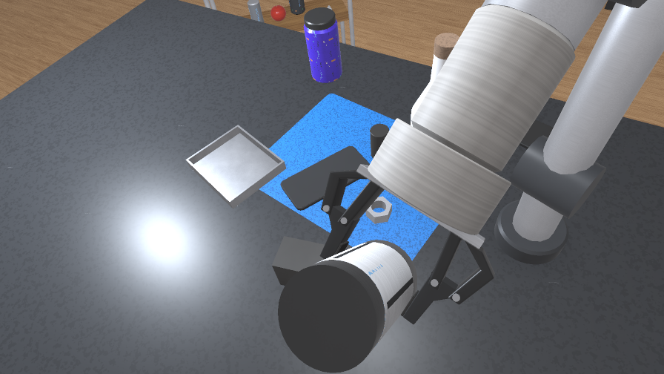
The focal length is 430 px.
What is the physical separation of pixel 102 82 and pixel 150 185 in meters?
0.395

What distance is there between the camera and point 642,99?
1.879 meters

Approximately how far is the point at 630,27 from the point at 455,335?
41.6cm

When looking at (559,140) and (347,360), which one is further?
(559,140)

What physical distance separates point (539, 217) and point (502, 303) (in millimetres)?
133

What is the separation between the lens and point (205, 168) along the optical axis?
836mm

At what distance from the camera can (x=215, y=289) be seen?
67.9cm

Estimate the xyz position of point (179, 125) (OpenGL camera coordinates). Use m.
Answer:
(-0.325, 0.132, -0.926)

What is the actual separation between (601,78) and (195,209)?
2.096 ft

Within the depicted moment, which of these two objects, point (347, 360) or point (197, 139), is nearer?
point (347, 360)

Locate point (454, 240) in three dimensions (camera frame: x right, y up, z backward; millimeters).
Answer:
(74, -32, -260)

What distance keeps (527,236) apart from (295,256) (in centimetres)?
33.9

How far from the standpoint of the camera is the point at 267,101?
37.20 inches

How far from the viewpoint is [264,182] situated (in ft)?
2.605

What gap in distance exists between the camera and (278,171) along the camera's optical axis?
805 millimetres

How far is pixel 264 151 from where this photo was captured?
840 millimetres

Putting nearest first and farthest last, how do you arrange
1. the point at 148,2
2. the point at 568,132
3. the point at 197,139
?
the point at 568,132
the point at 197,139
the point at 148,2

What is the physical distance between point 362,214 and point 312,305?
88mm

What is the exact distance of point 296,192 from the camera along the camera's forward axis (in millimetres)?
769

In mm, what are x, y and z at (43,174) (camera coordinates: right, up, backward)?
(-583, 25, -875)

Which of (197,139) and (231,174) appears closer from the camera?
(231,174)

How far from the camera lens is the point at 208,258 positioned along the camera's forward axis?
71.4cm

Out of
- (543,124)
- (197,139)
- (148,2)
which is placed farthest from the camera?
(148,2)
